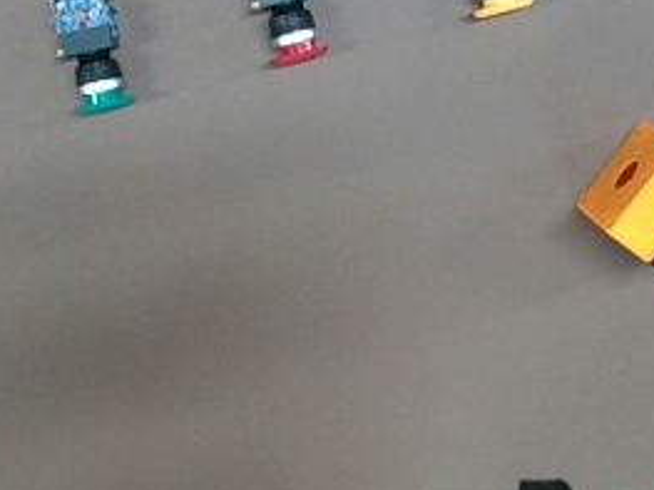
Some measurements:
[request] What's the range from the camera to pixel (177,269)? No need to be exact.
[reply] Approximately 0.66 m.
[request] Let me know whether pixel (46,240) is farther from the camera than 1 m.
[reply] no
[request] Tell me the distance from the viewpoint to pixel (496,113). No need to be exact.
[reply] Roughly 0.63 m.
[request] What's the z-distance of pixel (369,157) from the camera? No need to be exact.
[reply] 0.64 m.
